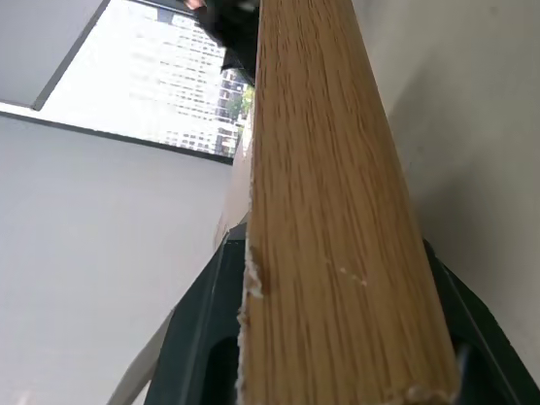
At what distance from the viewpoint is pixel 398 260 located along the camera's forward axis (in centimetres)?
6.0

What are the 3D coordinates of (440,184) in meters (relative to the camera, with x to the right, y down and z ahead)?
(0.052, -0.006, 0.119)

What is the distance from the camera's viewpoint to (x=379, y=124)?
0.083 m

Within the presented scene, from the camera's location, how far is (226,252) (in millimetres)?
79

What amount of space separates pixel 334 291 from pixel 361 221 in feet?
0.043

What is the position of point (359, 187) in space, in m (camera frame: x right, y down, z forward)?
(0.015, -0.002, 0.067)

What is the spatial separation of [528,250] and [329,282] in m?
0.052

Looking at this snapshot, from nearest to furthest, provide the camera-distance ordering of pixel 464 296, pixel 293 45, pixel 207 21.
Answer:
pixel 464 296 < pixel 293 45 < pixel 207 21

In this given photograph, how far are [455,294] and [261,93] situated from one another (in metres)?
0.057

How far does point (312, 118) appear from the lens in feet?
0.259

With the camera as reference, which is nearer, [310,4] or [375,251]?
[375,251]

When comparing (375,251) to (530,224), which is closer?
(375,251)

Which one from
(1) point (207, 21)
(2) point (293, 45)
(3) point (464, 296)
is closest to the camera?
(3) point (464, 296)

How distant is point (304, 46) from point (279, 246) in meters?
0.061

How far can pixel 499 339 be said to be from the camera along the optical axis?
7.0cm

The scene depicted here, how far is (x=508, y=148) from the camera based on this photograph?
0.093 meters

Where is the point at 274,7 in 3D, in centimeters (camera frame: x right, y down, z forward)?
(0.1, -5.5, 11.3)

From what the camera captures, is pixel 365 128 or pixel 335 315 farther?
pixel 365 128

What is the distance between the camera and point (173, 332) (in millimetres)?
66

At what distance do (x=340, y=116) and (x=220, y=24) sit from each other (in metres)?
0.211

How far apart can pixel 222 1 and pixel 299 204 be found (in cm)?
22.8

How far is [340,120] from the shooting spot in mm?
80

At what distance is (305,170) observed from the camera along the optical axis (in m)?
0.069
